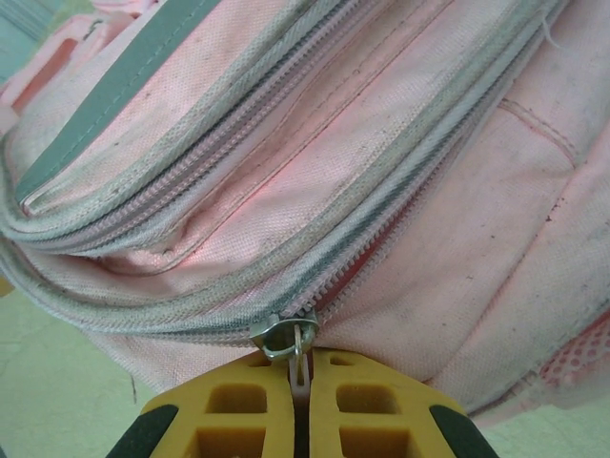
Input: Determine the additional camera distance of point (38, 392) over point (245, 260). (Unit: centimeters)
Output: Roughly 21.3 centimeters.
Input: What's the depth of point (64, 324) in this frame? (Unit: centimeters)
Output: Roughly 31.9 centimeters.
Input: Is point (73, 413) nearer the camera than point (238, 278), or is it the reverse?
Output: Point (238, 278).
Input: Please tell me the depth of point (132, 382) as seen from the camera. (Unit: centimeters)
Output: Roughly 27.5 centimeters.
Input: Looking at this photo, what's the depth of point (71, 340)? (Unit: centimeters)
Output: Roughly 31.1 centimeters.
Input: How far apart are point (132, 382) and point (71, 340) in real space, point to point? (Unit: centimeters)
Output: Roughly 8.1 centimeters.
Input: Give an estimate of the distance between point (245, 260) and point (64, 324). (Unit: centimeters)
Output: Roughly 30.6 centimeters.
